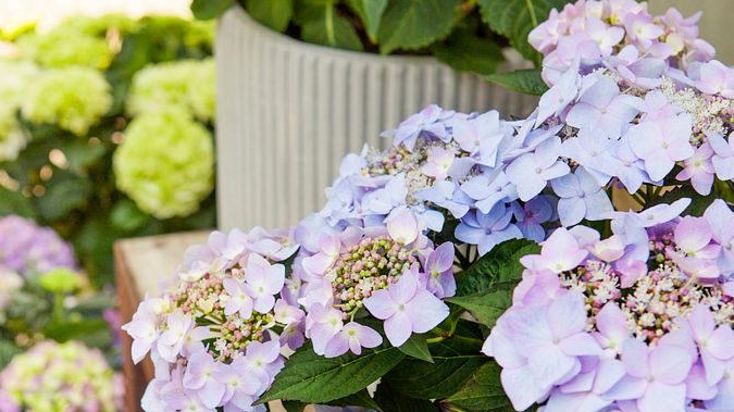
Question: Roughly how far is the concrete planter rim at (335,49) from the green leaf at (330,374) in the actual scene? Use m.
Answer: Looks like 0.49 m.

Question: Quick one: the concrete planter rim or the green leaf at (330,374), which is farther out from the camera?
Answer: The concrete planter rim is the farther one.

Question: How much distance separates the camera from the ribbed grey planter? Use m.
Answer: Roughly 1.56 m from the viewpoint.

Question: How far does the camera sit from the surface at (585,209)? Use m.
Answer: The camera is 1.12 m from the surface at (585,209).

Question: Please compute the straight-line distance between the ribbed grey planter at (313,114) and the surface at (76,92). Use m.
Answer: 0.67 m or so.

Question: What's the distance from my viewpoint to the surface at (91,202)? Use m.
Answer: It's roughly 2.29 m from the lens.

